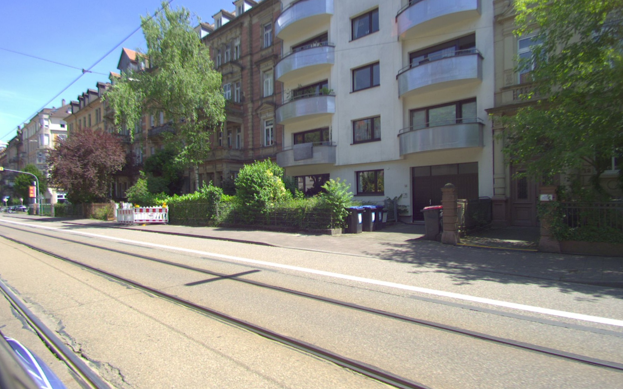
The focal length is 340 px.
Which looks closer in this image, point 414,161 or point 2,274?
point 2,274

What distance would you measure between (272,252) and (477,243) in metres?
6.64

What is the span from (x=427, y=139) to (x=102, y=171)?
106 feet

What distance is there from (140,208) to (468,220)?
2195 cm

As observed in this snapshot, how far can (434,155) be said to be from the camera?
1657 cm

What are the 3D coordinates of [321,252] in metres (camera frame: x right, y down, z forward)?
(0.31, 1.78, 10.69)

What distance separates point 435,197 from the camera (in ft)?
55.0

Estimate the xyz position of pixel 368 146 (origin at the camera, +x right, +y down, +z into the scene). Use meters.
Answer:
(3.09, -2.56, 18.68)

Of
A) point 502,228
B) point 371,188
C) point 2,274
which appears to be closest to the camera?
point 2,274

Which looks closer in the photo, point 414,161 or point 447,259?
point 447,259

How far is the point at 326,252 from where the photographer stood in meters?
10.8

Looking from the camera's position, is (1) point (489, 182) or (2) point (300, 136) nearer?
(1) point (489, 182)

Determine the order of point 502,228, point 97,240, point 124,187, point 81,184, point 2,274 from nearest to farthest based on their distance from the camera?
1. point 2,274
2. point 502,228
3. point 97,240
4. point 81,184
5. point 124,187

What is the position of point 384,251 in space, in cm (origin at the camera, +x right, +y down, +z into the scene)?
(219, 167, 1028)

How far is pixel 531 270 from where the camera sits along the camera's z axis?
292 inches

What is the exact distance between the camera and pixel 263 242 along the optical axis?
514 inches

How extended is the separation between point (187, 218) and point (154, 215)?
109 inches

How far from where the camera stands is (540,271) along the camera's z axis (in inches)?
288

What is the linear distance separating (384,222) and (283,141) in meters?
10.5

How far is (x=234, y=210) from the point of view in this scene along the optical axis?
17436mm

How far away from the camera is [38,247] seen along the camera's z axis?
12934mm

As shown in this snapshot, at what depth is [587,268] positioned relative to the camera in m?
7.23

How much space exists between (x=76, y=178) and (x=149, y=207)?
13.2 meters
